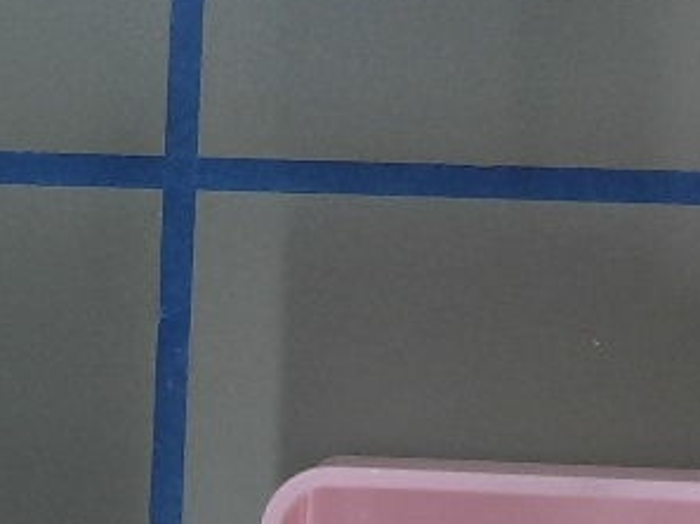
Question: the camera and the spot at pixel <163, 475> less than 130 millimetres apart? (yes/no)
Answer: No

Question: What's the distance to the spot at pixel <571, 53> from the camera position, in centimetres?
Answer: 33.6 centimetres

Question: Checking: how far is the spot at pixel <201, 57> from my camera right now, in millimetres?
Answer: 332 millimetres

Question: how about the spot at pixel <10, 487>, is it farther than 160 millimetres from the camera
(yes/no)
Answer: Yes

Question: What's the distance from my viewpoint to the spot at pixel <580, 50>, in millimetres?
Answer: 337 millimetres

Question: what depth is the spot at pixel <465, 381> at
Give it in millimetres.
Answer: 330 millimetres

